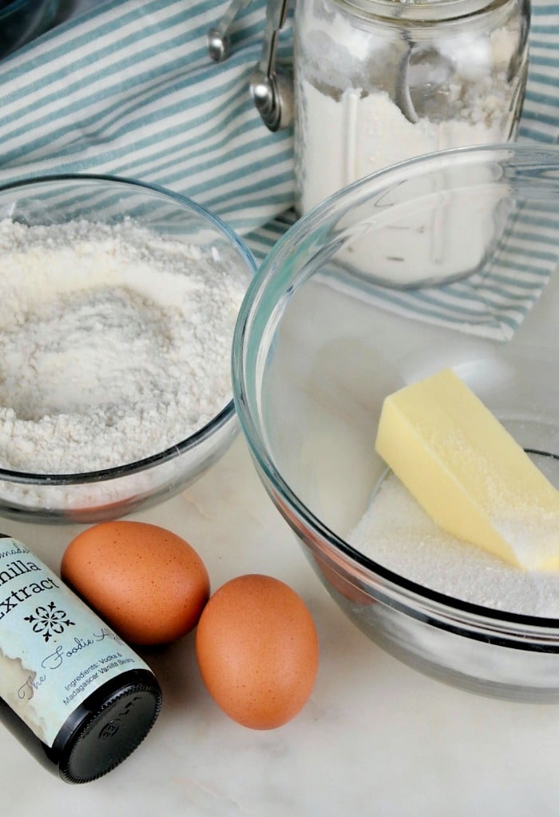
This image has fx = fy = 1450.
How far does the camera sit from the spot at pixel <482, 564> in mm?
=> 553
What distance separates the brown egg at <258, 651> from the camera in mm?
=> 503
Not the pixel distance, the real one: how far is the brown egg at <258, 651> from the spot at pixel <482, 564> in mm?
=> 102
